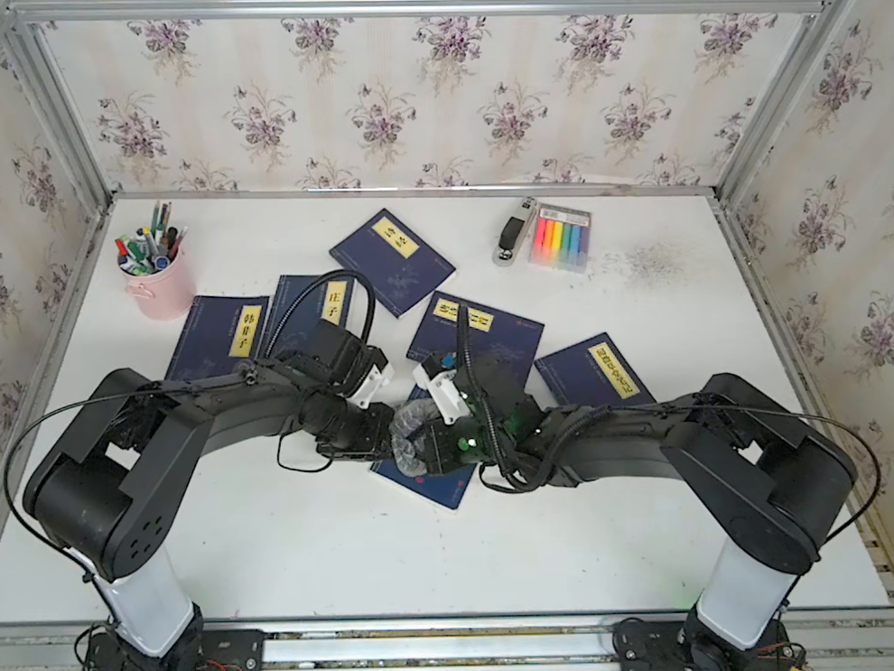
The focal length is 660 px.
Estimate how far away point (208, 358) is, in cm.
100.6
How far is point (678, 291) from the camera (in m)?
1.109
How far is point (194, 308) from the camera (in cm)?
106.5
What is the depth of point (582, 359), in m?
1.004
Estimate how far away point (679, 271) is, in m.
1.127
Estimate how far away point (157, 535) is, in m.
0.494
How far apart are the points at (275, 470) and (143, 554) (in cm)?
31.2
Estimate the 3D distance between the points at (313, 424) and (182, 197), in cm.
70.1
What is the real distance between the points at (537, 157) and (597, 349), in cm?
40.8
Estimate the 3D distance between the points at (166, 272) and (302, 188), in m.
0.363
